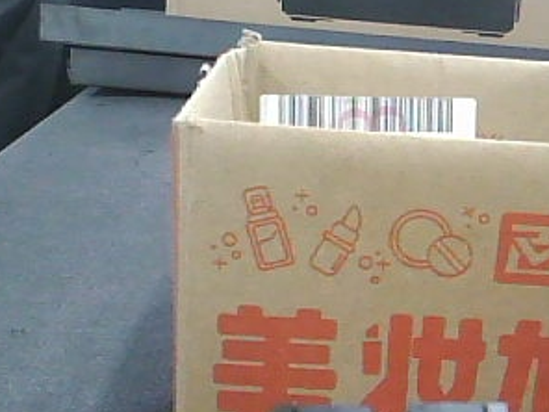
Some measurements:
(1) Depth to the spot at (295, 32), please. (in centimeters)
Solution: 90.8
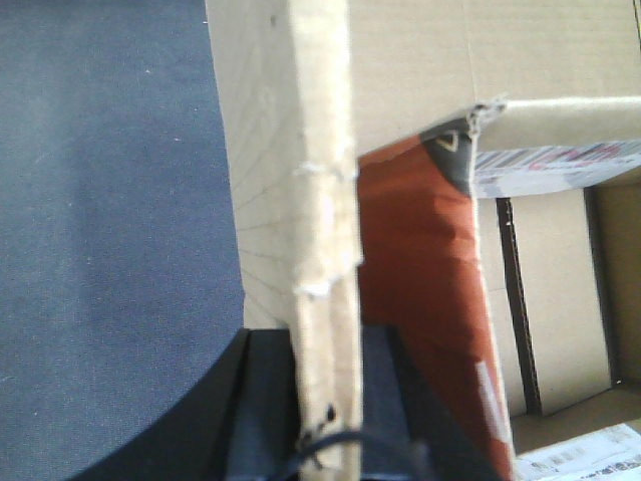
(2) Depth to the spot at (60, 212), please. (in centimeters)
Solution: 51.9
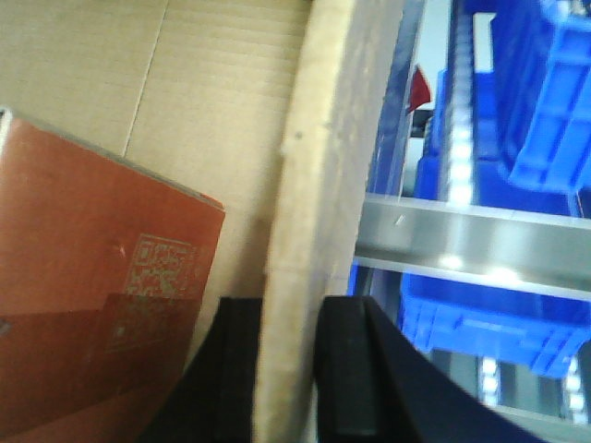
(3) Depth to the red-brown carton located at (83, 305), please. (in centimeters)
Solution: 14.3
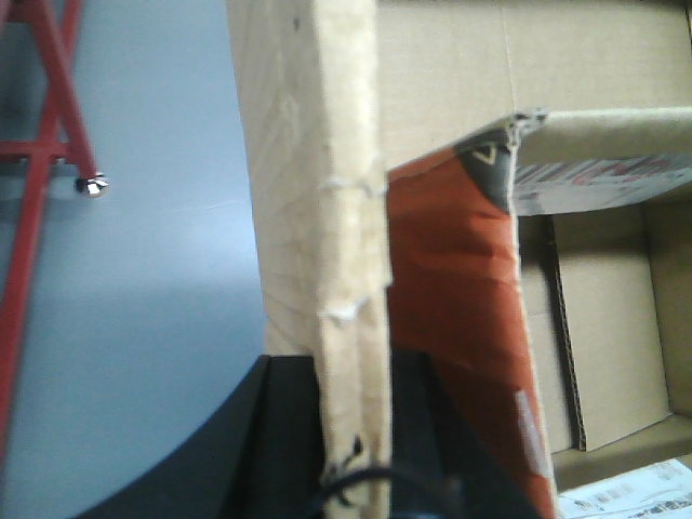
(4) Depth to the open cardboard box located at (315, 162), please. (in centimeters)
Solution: 9.9
